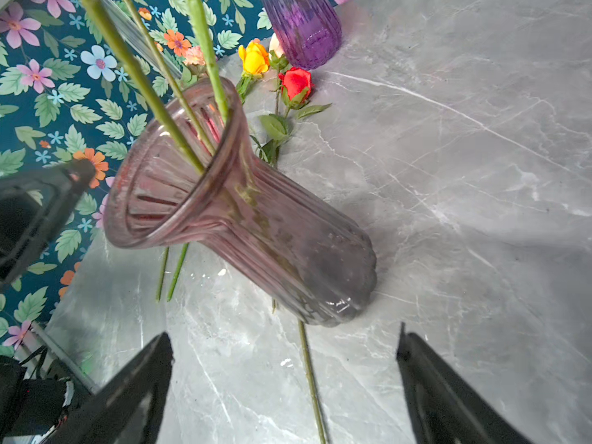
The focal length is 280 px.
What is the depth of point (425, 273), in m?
0.248
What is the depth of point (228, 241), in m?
0.159
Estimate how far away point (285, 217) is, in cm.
18.5
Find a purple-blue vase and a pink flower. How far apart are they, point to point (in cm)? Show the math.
Purple-blue vase: pixel (307, 28), depth ≈ 43.8 cm
Pink flower: pixel (9, 21), depth ≈ 62.6 cm
Difference across the image ≈ 67.1 cm
Depth difference = 62.6 − 43.8 = 18.8 cm
Straight-line distance = √(difference across the image² + depth difference²) = √(67.1² + 18.8²) = 69.7 cm
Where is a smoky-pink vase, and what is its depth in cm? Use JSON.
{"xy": [236, 207], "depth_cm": 14.4}
